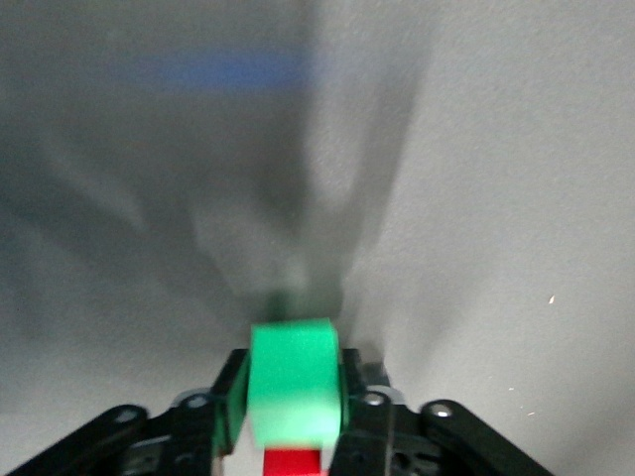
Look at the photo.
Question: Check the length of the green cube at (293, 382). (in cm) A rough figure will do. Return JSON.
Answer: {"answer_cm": 5}

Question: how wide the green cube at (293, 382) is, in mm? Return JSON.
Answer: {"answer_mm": 32}

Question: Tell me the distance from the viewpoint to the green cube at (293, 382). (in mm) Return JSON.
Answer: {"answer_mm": 140}

